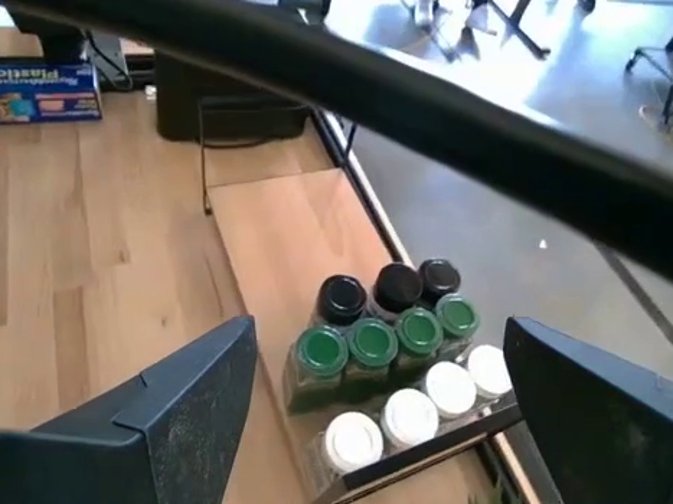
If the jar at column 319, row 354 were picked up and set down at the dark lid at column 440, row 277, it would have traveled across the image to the right.
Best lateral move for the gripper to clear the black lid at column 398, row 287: left.
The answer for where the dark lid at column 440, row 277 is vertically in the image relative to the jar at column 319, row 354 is up.
